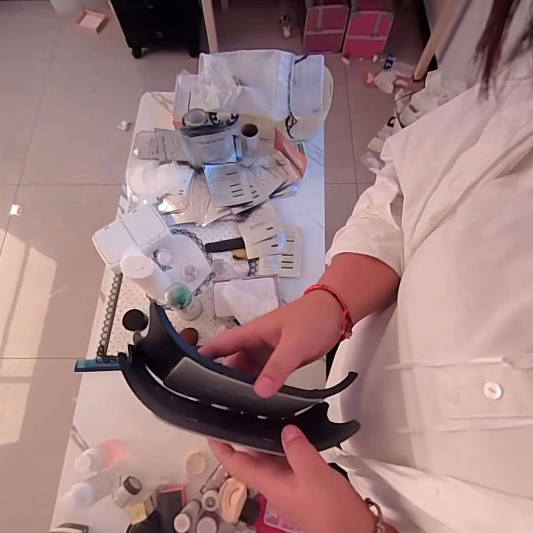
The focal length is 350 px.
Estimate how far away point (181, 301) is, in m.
0.618
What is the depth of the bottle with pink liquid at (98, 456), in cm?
55.5
